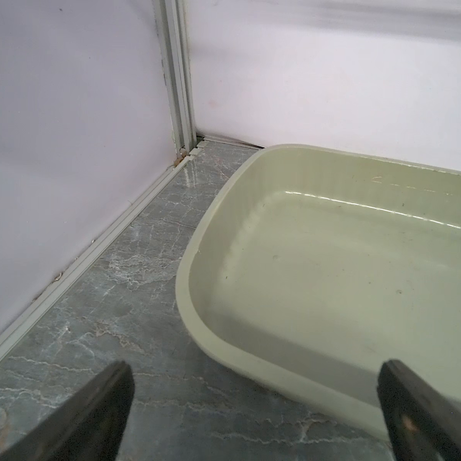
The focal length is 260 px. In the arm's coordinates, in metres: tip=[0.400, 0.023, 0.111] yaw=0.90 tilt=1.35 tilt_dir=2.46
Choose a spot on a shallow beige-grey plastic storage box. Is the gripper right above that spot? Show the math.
Shallow beige-grey plastic storage box: at (351, 261)
Spot straight below the gripper: (244, 449)
Offset right in the picture ~ 0.110 m
Offset up in the picture ~ 0.145 m
Picture right, in the arm's axes = (cos(yaw), sin(yaw)) = (cos(0.90), sin(0.90)) = (0.622, 0.783)
Picture up, in the arm's axes = (-sin(yaw), cos(yaw)) = (-0.783, 0.622)
Move = offset right * picture right + offset up * picture up = 0.110 * (0.622, 0.783) + 0.145 * (-0.783, 0.622) = (-0.045, 0.176) m
Goal = tip + move = (0.400, 0.023) + (-0.045, 0.176) = (0.355, 0.199) m
Distance to move = sqrt((-0.045)**2 + 0.176**2) = 0.182 m
Lined up (within 0.02 m)? 0.182 >= 0.02, so no
